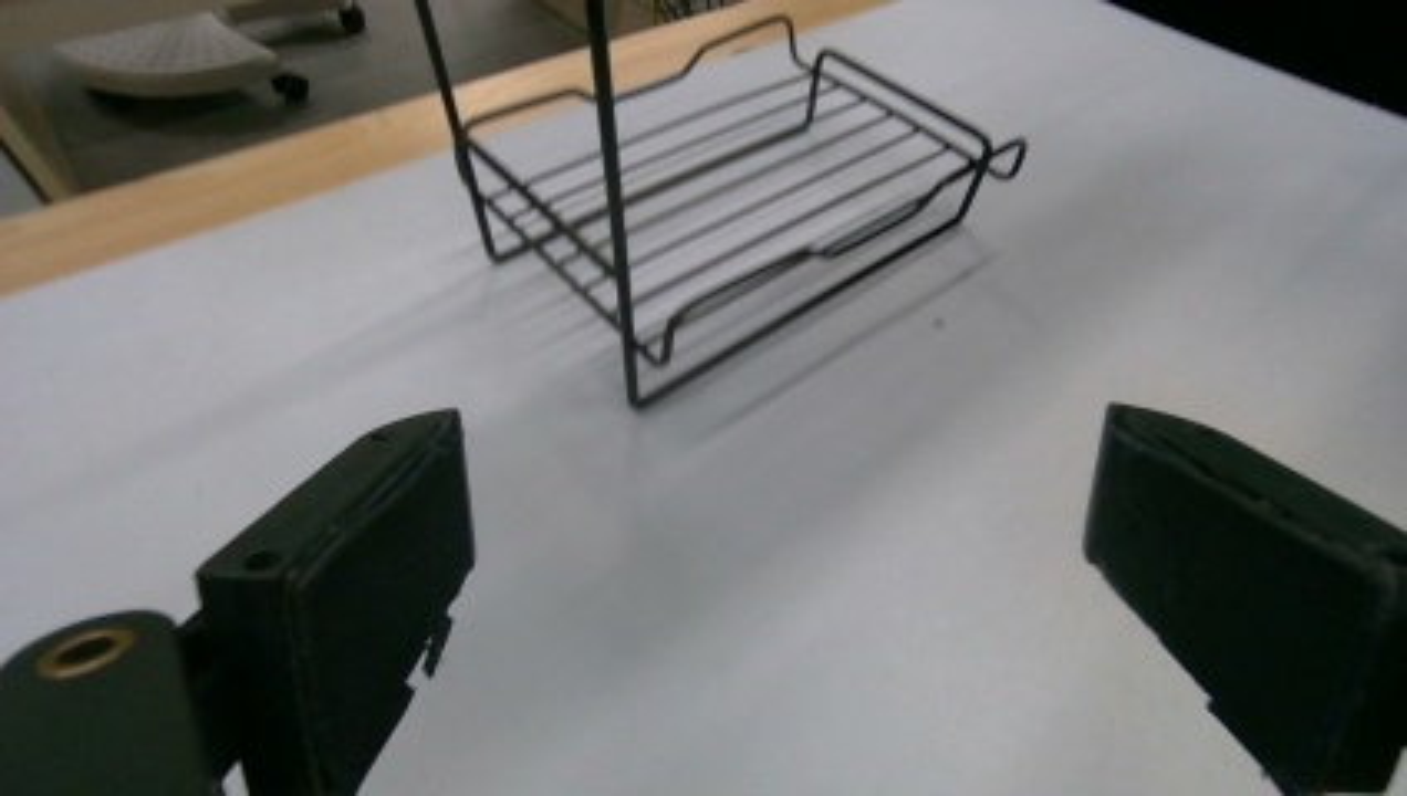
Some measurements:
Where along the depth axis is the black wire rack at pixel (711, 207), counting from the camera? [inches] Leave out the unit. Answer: 13.7
